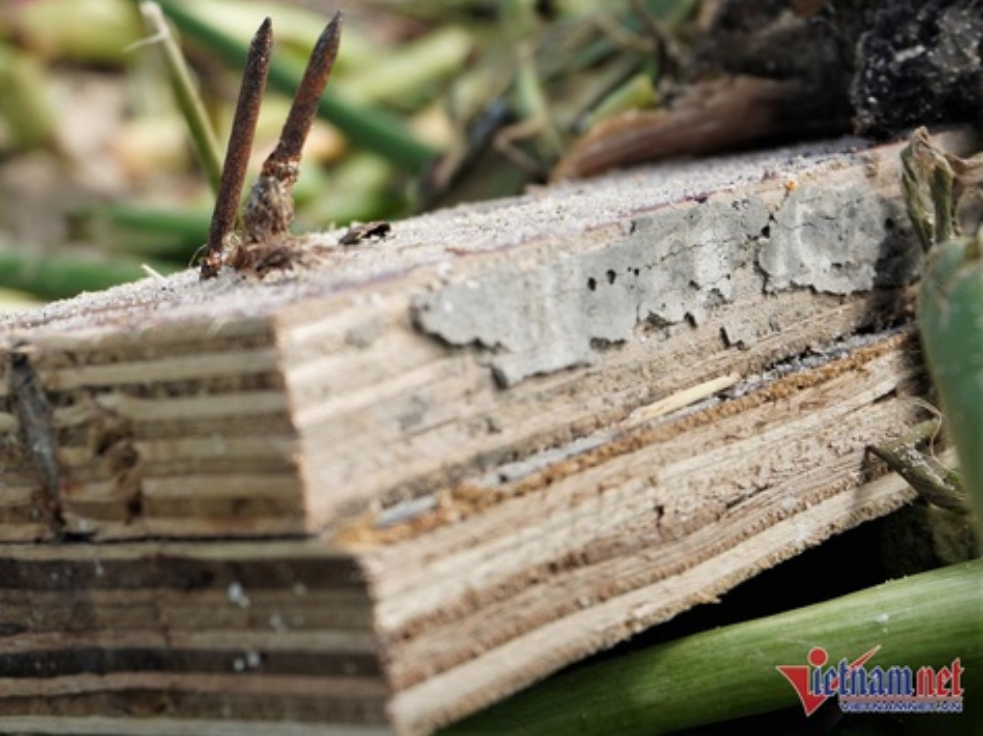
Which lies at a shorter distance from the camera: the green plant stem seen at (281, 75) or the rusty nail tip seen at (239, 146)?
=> The rusty nail tip is closest.
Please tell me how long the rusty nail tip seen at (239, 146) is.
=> I'd guess 0.027 meters.
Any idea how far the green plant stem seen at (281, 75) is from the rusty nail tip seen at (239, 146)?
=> roughly 0.198 meters
